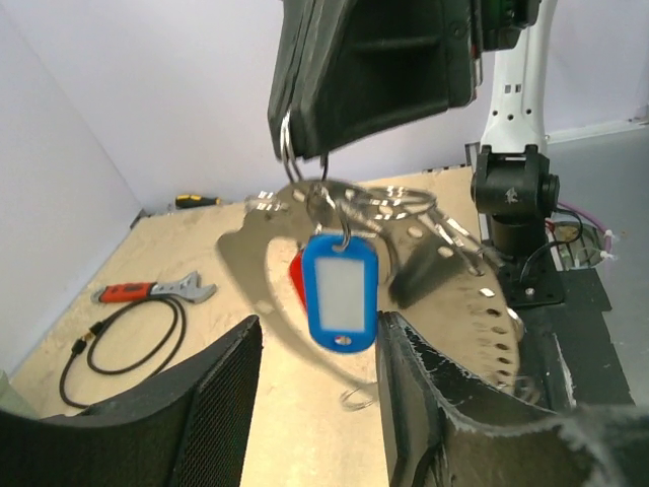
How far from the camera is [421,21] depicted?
5.44 inches

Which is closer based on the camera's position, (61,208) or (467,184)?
(467,184)

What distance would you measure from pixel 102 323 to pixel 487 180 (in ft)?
2.017

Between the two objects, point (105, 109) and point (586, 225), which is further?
point (105, 109)

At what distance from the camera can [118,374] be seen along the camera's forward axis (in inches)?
24.14

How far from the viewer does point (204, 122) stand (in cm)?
85.9

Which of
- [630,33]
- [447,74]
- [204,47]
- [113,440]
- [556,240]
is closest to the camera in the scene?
[113,440]

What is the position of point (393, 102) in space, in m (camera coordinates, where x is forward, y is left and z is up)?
(0.132, -0.021, 0.043)

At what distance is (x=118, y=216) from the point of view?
3.179 feet

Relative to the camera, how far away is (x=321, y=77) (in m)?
0.101

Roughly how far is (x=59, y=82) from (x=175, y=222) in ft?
1.123

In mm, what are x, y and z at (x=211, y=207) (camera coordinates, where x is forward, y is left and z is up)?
(923, 235, 75)

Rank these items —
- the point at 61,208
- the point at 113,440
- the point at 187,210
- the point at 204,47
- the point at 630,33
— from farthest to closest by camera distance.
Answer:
the point at 187,210, the point at 61,208, the point at 204,47, the point at 630,33, the point at 113,440

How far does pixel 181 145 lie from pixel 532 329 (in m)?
0.747

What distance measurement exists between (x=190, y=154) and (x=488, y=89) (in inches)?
23.34

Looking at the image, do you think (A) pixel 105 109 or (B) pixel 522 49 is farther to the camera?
(A) pixel 105 109

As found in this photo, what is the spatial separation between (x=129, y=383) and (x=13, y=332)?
0.284 metres

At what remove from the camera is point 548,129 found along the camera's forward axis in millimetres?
720

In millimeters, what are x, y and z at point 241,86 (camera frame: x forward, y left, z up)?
(793, 148, 281)

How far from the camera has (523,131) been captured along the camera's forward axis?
17.25 inches

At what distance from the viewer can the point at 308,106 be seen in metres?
0.099

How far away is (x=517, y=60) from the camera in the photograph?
0.429 m

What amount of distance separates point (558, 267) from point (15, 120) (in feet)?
2.926
